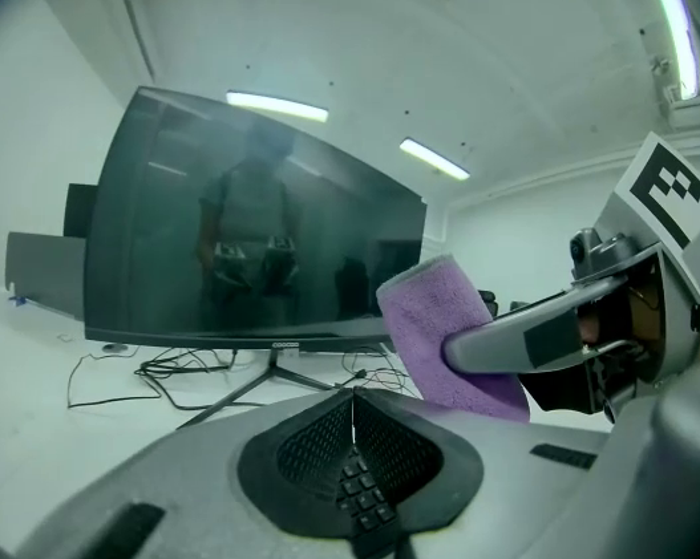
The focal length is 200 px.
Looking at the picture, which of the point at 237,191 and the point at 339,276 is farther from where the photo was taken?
the point at 339,276

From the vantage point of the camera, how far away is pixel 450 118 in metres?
2.210

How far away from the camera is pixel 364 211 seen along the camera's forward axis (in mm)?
379

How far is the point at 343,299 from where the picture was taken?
0.370m

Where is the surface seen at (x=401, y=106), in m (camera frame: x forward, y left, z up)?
(2.206, -0.694, 2.331)

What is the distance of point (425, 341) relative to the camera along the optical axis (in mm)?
121

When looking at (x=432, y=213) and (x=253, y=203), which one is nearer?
(x=253, y=203)

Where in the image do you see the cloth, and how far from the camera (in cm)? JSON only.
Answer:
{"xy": [440, 336], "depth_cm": 11.8}

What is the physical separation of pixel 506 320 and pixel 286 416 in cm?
11.6

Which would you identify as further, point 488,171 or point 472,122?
point 488,171

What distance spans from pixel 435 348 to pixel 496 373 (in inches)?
1.55

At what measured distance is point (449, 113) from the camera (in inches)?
83.67

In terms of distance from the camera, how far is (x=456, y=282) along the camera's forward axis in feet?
0.400

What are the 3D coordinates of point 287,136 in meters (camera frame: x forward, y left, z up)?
(0.278, 0.099, 0.231)

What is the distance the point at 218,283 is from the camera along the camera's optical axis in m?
0.248

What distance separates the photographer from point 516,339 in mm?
81

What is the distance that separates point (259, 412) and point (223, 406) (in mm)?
270

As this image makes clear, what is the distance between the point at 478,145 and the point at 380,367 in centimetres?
362.9
